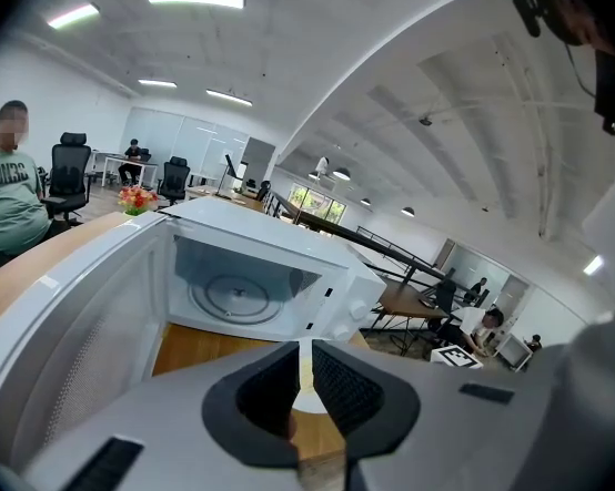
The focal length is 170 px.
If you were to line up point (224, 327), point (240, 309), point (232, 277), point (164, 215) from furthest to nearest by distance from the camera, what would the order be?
point (232, 277)
point (240, 309)
point (224, 327)
point (164, 215)

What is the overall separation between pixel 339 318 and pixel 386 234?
609.2 cm

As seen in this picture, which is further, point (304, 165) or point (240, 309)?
point (304, 165)

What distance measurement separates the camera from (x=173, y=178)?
252.4 cm

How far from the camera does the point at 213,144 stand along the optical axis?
4064mm

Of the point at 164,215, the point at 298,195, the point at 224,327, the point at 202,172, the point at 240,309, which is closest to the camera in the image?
the point at 164,215

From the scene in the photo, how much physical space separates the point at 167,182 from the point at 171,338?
3.478 m

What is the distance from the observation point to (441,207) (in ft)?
15.338

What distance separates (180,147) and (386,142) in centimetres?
550.4

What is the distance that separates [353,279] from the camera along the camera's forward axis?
30.7 centimetres

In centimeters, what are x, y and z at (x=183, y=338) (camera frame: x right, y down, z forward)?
(-26.2, 19.4, 27.3)

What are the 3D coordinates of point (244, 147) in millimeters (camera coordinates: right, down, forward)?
(-1839, -2929, 4446)

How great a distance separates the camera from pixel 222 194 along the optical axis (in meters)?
2.013

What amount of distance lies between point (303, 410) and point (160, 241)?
0.393 m

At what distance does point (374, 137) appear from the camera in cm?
365.4

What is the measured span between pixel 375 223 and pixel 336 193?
68.63 inches

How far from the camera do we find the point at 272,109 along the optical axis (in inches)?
140.91

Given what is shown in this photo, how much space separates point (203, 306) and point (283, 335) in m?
0.199

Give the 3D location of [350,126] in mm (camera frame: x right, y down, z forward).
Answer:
(1058, -2957, 3646)

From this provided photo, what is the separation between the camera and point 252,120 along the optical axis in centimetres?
411.4

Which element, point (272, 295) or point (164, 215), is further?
point (272, 295)

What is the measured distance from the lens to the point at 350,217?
18.772ft

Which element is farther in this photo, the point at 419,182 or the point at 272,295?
the point at 419,182
